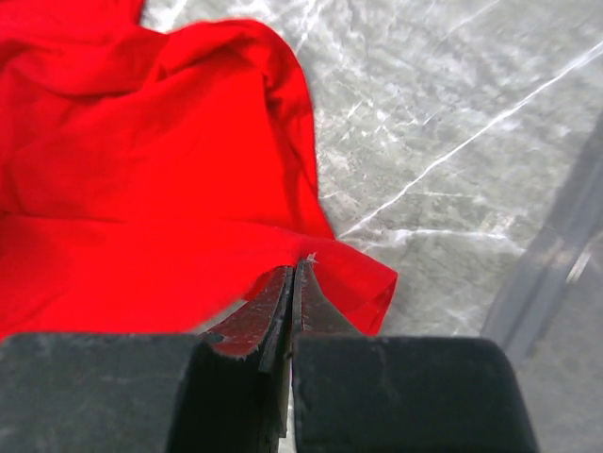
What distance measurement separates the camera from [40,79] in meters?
0.314

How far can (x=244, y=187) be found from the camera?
299mm

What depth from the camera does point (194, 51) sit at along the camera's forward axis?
0.280 metres

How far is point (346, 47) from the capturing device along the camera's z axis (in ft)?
0.967

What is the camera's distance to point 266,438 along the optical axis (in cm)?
7.4

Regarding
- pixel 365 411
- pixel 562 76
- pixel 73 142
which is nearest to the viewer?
pixel 365 411

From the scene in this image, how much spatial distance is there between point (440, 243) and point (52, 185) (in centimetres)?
33.0

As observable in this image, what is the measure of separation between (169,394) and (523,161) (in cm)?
31.2

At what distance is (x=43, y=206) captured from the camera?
1.052 ft

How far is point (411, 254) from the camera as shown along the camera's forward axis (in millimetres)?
294

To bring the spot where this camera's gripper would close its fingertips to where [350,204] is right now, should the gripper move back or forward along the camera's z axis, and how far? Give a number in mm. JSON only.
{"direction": "forward", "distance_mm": 150}

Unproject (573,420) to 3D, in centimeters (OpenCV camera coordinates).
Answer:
(20.4, 15.1, 28.3)

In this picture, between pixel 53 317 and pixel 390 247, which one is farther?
pixel 53 317

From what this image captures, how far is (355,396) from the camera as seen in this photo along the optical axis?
3.0cm

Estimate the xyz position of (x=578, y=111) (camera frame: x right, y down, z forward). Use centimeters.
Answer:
(20.2, -8.4, 27.4)

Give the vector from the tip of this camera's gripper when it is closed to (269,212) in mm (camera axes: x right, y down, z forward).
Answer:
(-25, -28, 145)

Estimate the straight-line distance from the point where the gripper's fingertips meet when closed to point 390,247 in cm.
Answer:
16.3

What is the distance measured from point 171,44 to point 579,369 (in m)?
0.405

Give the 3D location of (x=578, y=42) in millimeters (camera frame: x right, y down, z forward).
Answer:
(201, -135, 273)

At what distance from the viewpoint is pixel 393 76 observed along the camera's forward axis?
0.954 feet

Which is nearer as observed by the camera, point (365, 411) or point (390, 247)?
point (365, 411)

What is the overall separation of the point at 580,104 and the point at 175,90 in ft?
1.021

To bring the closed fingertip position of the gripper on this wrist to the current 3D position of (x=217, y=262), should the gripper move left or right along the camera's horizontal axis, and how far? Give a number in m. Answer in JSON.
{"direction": "left", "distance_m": 0.062}

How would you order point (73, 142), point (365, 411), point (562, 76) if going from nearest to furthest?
point (365, 411)
point (562, 76)
point (73, 142)

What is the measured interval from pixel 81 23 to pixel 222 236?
0.743 ft

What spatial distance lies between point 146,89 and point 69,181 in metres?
0.106

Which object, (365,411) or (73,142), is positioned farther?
(73,142)
